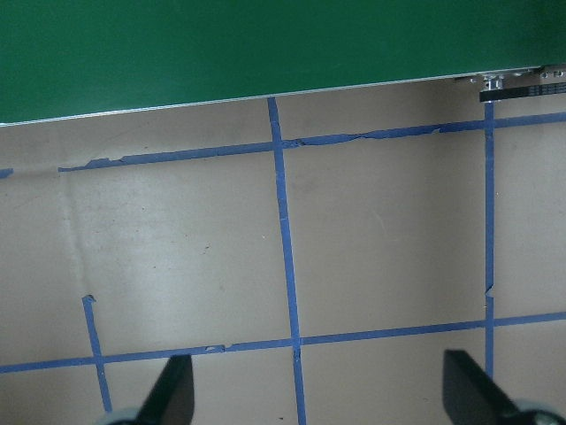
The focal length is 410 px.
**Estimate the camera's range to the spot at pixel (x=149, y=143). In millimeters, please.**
466 mm

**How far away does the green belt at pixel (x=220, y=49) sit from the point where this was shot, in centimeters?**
37.5 cm

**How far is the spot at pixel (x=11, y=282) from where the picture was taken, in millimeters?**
495 mm

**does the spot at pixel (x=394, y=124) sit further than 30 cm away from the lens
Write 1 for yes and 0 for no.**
1

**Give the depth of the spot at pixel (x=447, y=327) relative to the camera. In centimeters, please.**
50.9 cm

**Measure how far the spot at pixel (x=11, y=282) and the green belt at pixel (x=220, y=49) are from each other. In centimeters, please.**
38.0 cm

